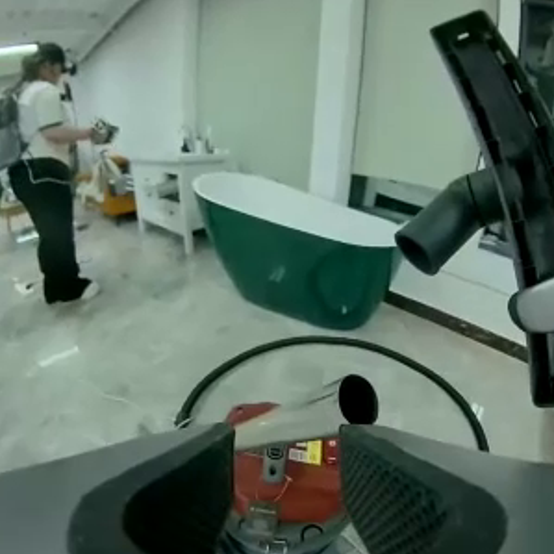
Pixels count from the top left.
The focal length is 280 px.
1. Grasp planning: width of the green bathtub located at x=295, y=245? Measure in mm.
Looks like 1003mm.
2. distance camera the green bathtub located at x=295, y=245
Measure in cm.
126.0cm, roughly.
